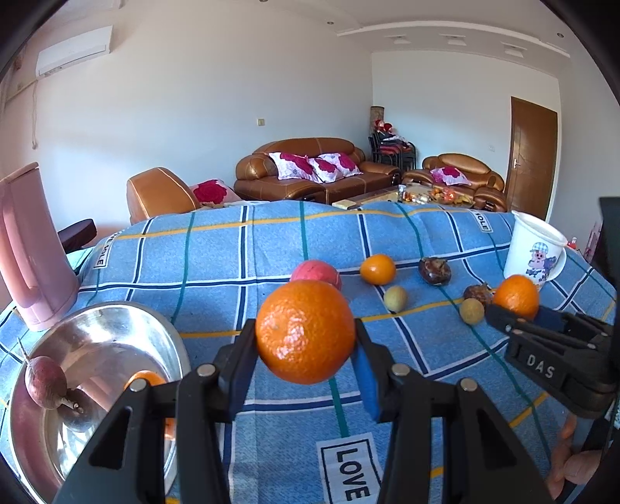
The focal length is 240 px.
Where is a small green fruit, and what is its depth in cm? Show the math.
Position in the image: (395, 298)
Opposite edges: (395, 285), (395, 312)
Apparent size = 312 - 285 = 27 px
Physical size ~ 2.7 cm
Distance from the camera = focal length * physical size / apparent size = 240 * 2.7 / 27 = 24.0 cm
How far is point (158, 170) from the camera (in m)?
1.111
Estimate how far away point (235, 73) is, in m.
1.899
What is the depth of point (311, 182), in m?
2.104
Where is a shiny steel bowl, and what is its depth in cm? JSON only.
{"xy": [106, 342], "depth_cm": 17.7}
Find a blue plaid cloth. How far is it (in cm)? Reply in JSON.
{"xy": [205, 268], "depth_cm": 27.9}
